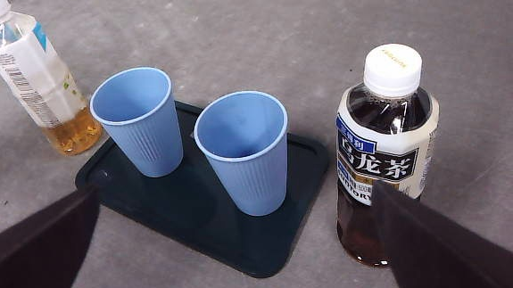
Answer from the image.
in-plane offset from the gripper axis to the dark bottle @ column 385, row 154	88 millimeters right; 45 millimeters down
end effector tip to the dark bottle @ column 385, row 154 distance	144 millimeters
